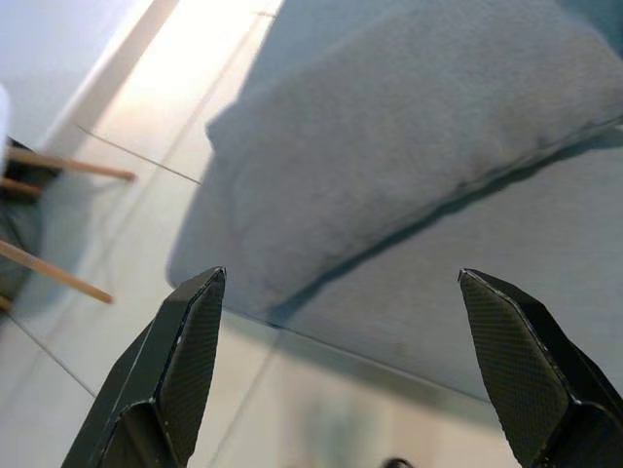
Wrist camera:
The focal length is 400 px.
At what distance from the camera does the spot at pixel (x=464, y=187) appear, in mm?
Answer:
328
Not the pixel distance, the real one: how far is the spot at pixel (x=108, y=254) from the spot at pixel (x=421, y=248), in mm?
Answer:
946
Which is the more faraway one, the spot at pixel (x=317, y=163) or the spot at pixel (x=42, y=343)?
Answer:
spot at pixel (x=42, y=343)
